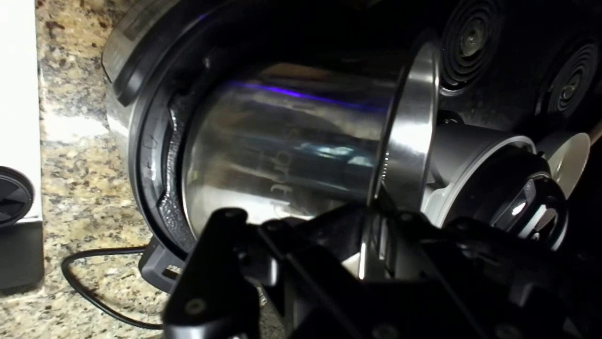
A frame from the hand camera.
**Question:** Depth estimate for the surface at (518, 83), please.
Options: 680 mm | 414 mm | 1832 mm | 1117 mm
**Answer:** 680 mm

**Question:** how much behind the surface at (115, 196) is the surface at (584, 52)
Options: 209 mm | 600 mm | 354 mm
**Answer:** 354 mm

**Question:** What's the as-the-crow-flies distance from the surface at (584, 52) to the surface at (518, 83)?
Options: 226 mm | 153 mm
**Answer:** 226 mm

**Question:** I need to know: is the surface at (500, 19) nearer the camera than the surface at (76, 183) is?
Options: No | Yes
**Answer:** No

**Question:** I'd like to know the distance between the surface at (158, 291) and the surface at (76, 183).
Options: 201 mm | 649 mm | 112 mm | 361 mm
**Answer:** 201 mm

